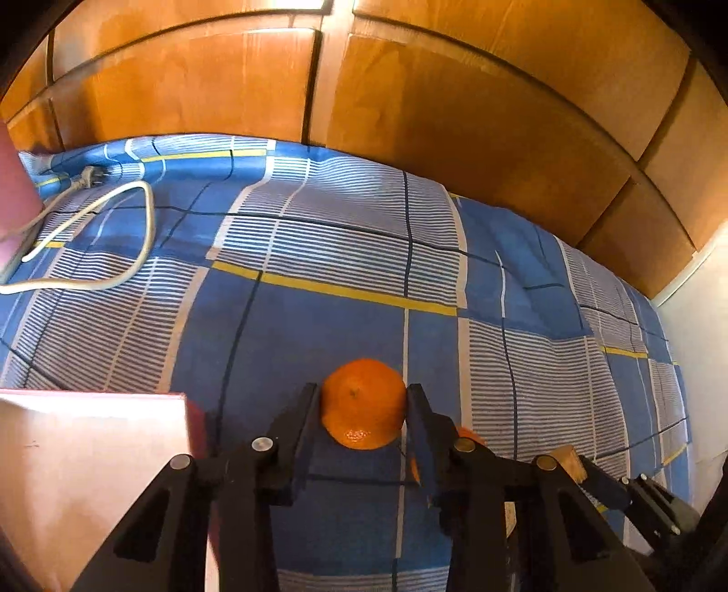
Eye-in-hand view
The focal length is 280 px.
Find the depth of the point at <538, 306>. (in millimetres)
The camera is 208 millimetres from the point at <538, 306>.
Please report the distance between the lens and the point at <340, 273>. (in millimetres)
Maybe 180 millimetres.
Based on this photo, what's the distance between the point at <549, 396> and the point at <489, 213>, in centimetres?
18.3 centimetres
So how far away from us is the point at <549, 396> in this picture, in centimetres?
Roughly 16.9 centimetres from the viewpoint.
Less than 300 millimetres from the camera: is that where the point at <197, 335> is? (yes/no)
Yes
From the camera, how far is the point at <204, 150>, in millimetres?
That's 215 millimetres.
